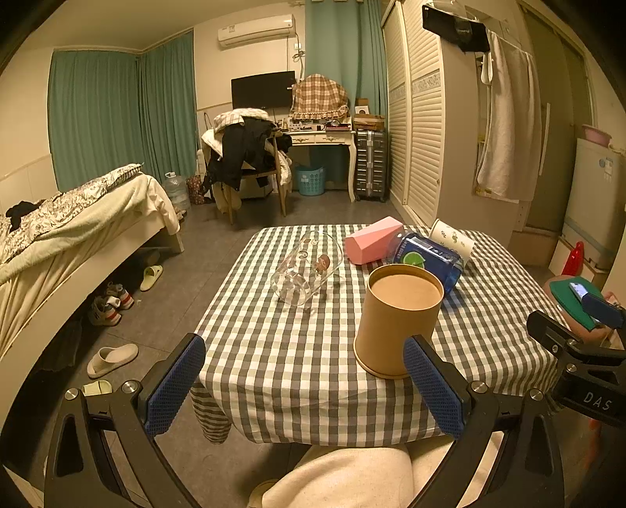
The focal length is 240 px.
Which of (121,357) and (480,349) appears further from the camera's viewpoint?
(121,357)

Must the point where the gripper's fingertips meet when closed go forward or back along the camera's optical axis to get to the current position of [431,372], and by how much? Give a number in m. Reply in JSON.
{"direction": "back", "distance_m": 0.054}

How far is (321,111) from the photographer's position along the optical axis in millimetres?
2091

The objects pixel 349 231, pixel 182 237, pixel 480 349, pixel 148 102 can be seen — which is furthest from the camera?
pixel 148 102

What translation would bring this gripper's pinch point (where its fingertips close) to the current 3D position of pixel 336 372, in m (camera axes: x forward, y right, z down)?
(0.099, 0.034, 0.073)

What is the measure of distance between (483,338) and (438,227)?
20.9 cm

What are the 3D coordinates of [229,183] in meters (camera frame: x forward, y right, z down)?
(1.670, -0.559, -0.628)

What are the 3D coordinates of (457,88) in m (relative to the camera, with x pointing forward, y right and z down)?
(0.759, 0.766, -0.891)

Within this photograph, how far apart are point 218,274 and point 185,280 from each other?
206mm

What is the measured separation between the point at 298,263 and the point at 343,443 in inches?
8.80

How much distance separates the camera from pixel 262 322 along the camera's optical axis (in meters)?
0.300

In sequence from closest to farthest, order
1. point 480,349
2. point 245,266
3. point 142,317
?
point 480,349 < point 245,266 < point 142,317

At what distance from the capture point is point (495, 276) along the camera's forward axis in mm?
337

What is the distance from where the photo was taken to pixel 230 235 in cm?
178.6

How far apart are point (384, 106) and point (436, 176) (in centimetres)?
152.8

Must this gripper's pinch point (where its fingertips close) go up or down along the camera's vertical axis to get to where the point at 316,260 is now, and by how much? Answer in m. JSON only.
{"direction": "up", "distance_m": 0.045}

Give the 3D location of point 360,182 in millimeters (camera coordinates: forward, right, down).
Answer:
(2231, 552, -838)

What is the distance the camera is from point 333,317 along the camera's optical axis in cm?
29.8

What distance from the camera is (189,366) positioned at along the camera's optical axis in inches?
3.37

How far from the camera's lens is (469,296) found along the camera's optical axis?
0.305 m

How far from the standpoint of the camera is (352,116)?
213.6 cm

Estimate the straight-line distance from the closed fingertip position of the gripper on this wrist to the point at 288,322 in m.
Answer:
0.171

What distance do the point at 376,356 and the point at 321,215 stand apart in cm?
189.4

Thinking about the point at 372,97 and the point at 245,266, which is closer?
the point at 245,266

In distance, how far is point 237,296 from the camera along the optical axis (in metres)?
0.345

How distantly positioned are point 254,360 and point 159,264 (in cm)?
155.8

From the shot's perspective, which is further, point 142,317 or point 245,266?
point 142,317
